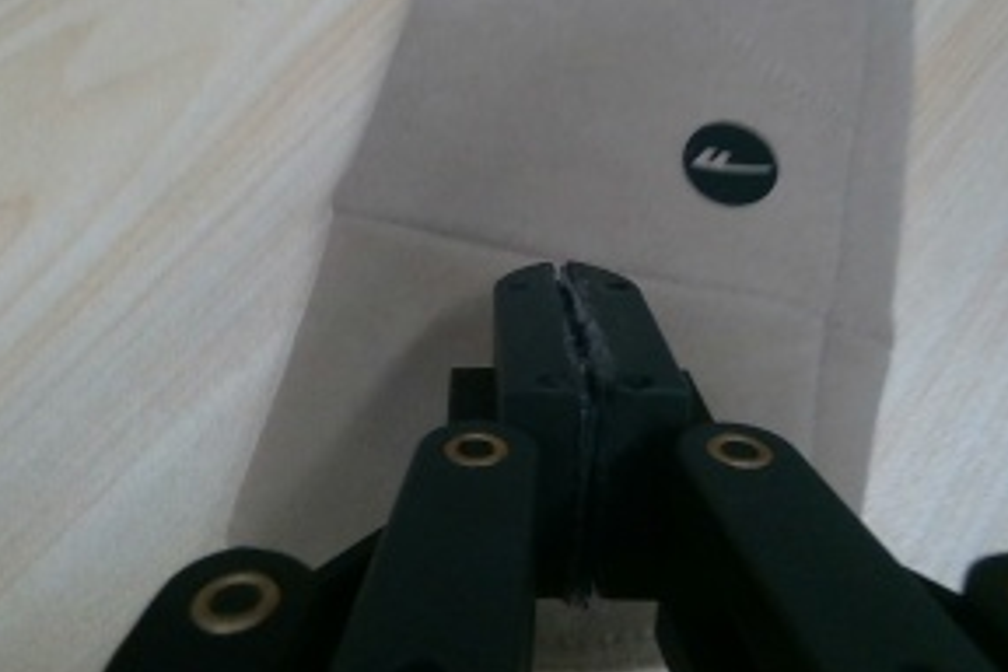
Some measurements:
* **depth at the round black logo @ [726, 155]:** 0.123 m
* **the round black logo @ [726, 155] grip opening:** 0.015 m
